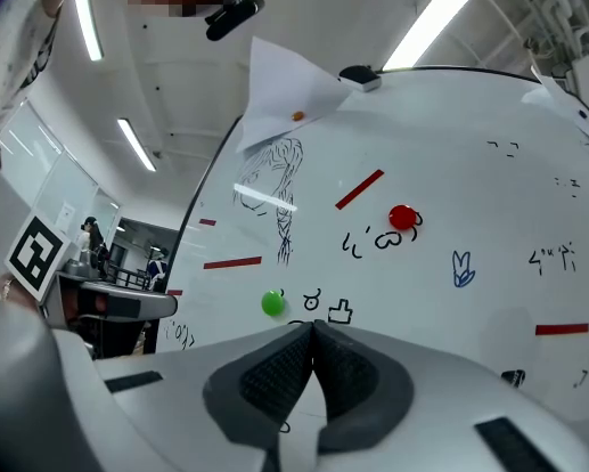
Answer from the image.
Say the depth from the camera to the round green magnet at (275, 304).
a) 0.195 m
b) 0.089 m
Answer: a
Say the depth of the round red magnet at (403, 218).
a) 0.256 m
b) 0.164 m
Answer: b
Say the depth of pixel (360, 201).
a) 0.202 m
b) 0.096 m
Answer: a
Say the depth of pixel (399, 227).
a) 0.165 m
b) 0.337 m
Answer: a
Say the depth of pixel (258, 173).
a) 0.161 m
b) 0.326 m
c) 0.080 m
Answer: b
